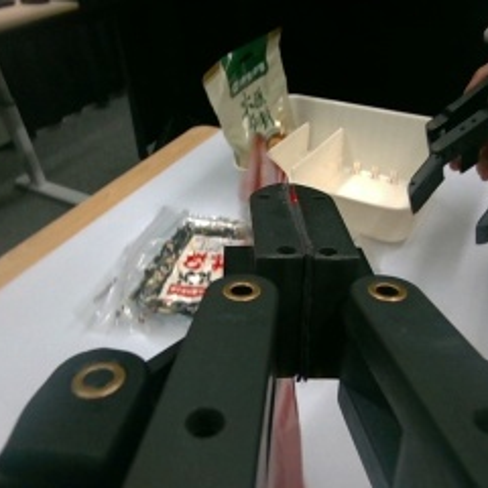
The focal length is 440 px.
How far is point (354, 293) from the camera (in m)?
0.079
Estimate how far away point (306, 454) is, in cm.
30.6
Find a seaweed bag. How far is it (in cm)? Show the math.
Pixel: (245, 78)
Edge pixels: (238, 49), (276, 141)
Span in the image = √((276 - 238)² + (141 - 49)²) = 100 px
True span ≈ 12.3 cm
Distance from the camera = focal length · true span / span in the image = 440 · 12.3 / 100 = 54.1 cm
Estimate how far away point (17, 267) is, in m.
0.499
